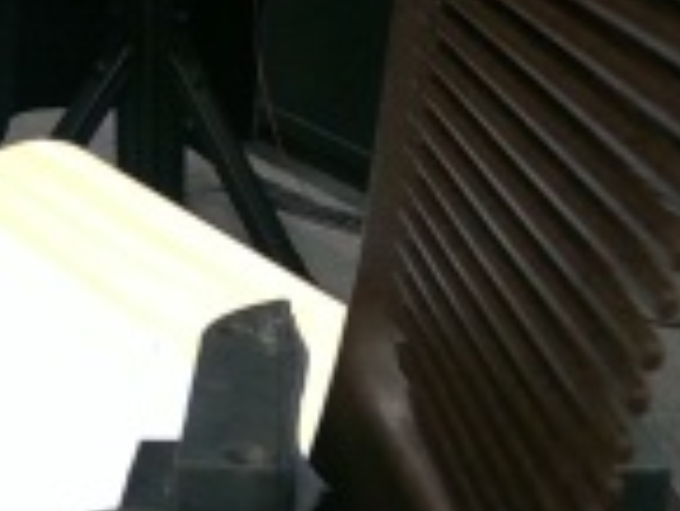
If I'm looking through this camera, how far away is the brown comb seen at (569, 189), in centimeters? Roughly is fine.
7 cm.
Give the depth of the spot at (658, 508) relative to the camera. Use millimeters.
77 mm.
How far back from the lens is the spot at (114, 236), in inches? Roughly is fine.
19 in.
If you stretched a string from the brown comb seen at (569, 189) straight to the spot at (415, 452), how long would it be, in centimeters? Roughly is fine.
3 cm.
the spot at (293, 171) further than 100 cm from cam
Yes.
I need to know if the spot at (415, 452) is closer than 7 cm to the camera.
No.
